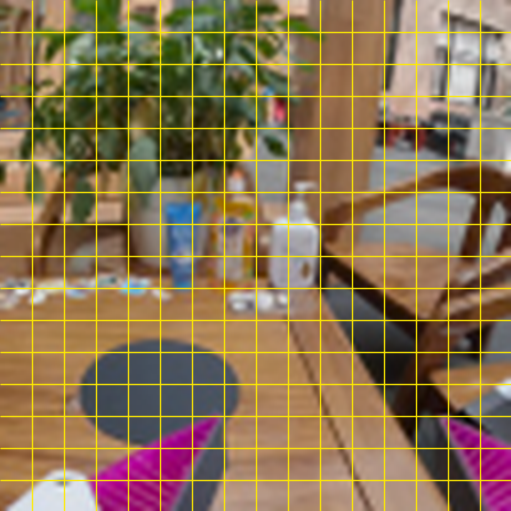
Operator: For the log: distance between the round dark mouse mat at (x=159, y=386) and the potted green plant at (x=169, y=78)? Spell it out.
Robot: ninety-two centimetres
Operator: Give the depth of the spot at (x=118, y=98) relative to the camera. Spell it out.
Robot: one hundred seven centimetres
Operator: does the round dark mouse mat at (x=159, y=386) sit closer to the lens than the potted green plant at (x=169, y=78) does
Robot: yes
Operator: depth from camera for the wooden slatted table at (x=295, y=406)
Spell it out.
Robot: fifty-three centimetres
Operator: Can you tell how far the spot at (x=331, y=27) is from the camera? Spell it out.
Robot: one hundred sixty-two centimetres
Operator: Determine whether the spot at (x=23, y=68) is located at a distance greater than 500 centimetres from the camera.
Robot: yes
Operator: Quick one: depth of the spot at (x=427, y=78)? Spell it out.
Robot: six hundred ninety centimetres
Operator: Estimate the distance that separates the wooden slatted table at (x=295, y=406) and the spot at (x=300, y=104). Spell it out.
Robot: one hundred sixty centimetres
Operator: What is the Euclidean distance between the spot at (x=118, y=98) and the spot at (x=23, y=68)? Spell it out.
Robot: seven hundred sixty-four centimetres
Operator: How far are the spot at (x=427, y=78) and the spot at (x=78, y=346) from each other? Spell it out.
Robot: seven hundred seventy-six centimetres
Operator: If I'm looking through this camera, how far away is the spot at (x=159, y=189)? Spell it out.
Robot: one hundred sixteen centimetres
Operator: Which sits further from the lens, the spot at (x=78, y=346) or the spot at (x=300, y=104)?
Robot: the spot at (x=300, y=104)
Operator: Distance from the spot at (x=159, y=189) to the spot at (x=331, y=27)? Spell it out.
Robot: one hundred four centimetres
